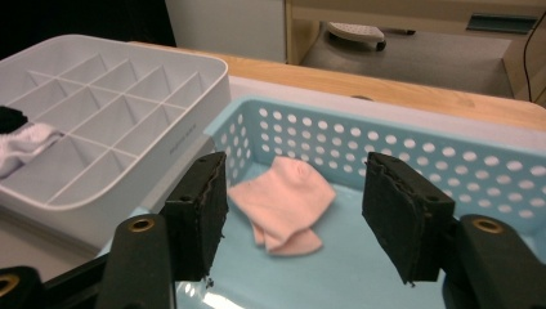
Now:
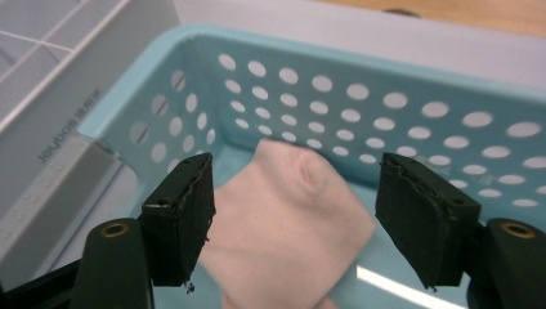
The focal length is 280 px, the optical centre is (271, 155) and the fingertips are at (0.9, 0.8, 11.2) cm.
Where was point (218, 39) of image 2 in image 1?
[260, 101]
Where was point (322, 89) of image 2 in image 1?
[307, 124]
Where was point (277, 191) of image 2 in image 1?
[283, 181]
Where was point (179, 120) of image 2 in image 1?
[237, 138]
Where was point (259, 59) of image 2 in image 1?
[278, 110]
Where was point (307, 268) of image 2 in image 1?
[299, 214]
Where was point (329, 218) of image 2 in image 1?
[311, 191]
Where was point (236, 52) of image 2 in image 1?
[268, 107]
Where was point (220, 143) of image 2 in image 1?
[252, 160]
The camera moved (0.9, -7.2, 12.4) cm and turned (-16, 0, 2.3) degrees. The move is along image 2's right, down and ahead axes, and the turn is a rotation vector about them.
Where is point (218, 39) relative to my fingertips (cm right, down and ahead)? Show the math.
In image 1: (260, 101)
Lens distortion: small
Without the rotation = (260, 101) rotated by (16, 0, -2.3) degrees = (255, 13)
Parallax in x = 255 - 218 = 37 px
Pixels from centre = 255 - 271 = -16 px
Depth = (focal length * move right - pixels from centre * move ahead) / parallax = (280 * 0.9 - (-16) * 12.4) / 37 = (252 - (-198.4)) / 37 = 450.4 / 37 = 12.2 cm
Right of the camera = (x - centre x) * depth / focal length = (218 - 271) * 12.2 / 280 = -2.3 cm
Down from the camera = (y - centre y) * depth / focal length = (39 - 155) * 12.2 / 280 = -5.1 cm
Offset = (right, down, depth) - fingertips = (-2.3, -5.1, 12.2) - (0.9, 0.8, 11.2) = (-3.2, -5.9, 1.0) cm
Is that point where the fingertips would close? no
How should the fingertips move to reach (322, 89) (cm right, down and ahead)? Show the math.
In image 1: (307, 124)
Lens distortion: small
Without the rotation = (307, 124) rotated by (16, 0, -2.3) degrees = (307, 38)
Parallax in y = 38 - 89 = -51 px
Pixels from centre = 38 - 155 = -117 px
Depth = (focal length * move down - pixels from centre * move ahead) / parallax = (280 * (-7.2) - (-117) * 12.4) / (-51) = (-2016 - (-1450.8)) / (-51) = -565.2 / (-51) = 11.1 cm
Right of the camera = (x - centre x) * depth / focal length = (322 - 271) * 11.1 / 280 = 2.0 cm
Down from the camera = (y - centre y) * depth / focal length = (89 - 155) * 11.1 / 280 = -2.6 cm
Offset = (right, down, depth) - fingertips = (2.0, -2.6, 11.1) - (0.9, 0.8, 11.2) = (1.1, -3.4, -0.1) cm
Is that point where the fingertips would close? no
